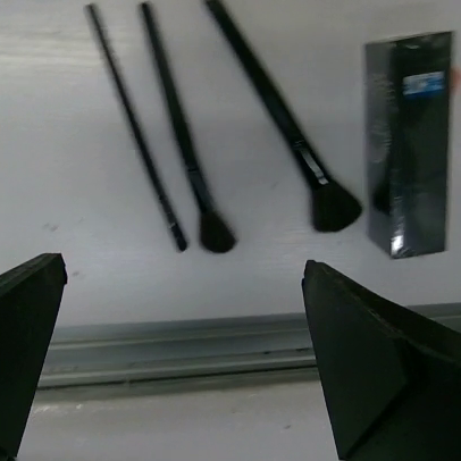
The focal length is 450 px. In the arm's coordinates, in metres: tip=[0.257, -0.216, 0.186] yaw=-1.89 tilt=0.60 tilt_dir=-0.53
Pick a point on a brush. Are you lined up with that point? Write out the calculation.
Brush: pixel (336, 208)
Spot straight below the gripper: (157, 170)
Error right in the image ≈ 0.131 m
Error up in the image ≈ -0.030 m
Image right, in the arm's axes = (cos(yaw), sin(yaw)) = (cos(-1.89), sin(-1.89)) = (-0.314, -0.949)
Image up, in the arm's axes = (-sin(yaw), cos(yaw)) = (0.949, -0.314)
Move = error right × image right + error up × image up = 0.131 × (-0.314, -0.949) + (-0.030) × (0.949, -0.314) = (-0.070, -0.115) m
New position = tip + move = (0.257, -0.216) + (-0.070, -0.115) = (0.187, -0.331) m
Length of the move = √((-0.070)² + (-0.115)²) = 0.135 m
Lined up (within 0.02 m)? 0.135 ≥ 0.02, so no
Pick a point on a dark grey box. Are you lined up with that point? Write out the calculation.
Dark grey box: pixel (409, 76)
Spot straight below the gripper: (157, 170)
Error right in the image ≈ 0.154 m
Error up in the image ≈ 0.063 m
Image right, in the arm's axes = (cos(yaw), sin(yaw)) = (cos(-1.89), sin(-1.89)) = (-0.314, -0.949)
Image up, in the arm's axes = (-sin(yaw), cos(yaw)) = (0.949, -0.314)
Move = error right × image right + error up × image up = 0.154 × (-0.314, -0.949) + 0.063 × (0.949, -0.314) = (0.011, -0.166) m
New position = tip + move = (0.257, -0.216) + (0.011, -0.166) = (0.268, -0.382) m
Length of the move = √(0.011² + (-0.166)²) = 0.166 m
Lined up (within 0.02 m)? 0.166 ≥ 0.02, so no
